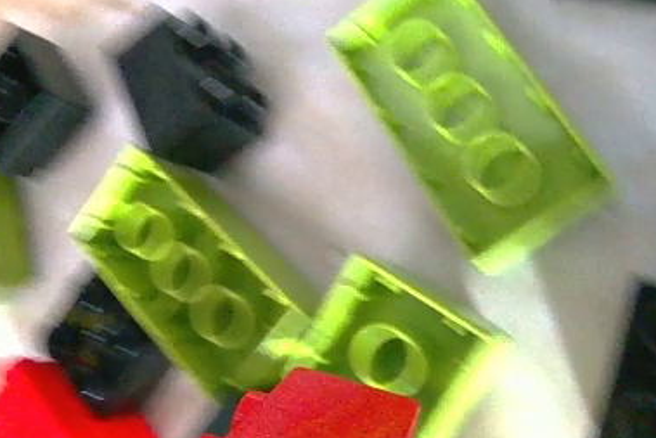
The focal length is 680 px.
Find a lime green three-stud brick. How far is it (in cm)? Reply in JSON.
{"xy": [492, 149], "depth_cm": 14.1}
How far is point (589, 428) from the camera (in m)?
0.14
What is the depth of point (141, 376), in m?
0.17
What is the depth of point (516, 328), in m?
0.15
